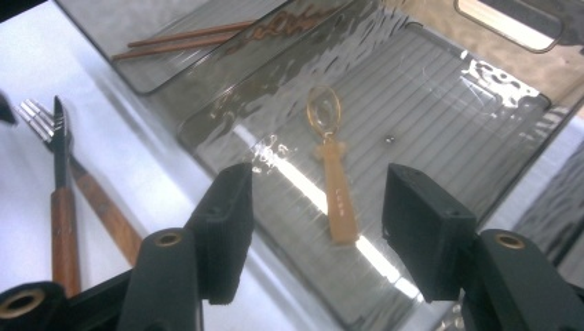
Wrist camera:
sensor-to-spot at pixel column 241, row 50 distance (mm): 216
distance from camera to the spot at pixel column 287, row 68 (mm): 251
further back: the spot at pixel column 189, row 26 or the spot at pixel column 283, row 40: spot at pixel column 189, row 26
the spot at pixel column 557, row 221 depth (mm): 212
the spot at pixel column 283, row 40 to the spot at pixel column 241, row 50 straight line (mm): 37
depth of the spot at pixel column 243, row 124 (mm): 253
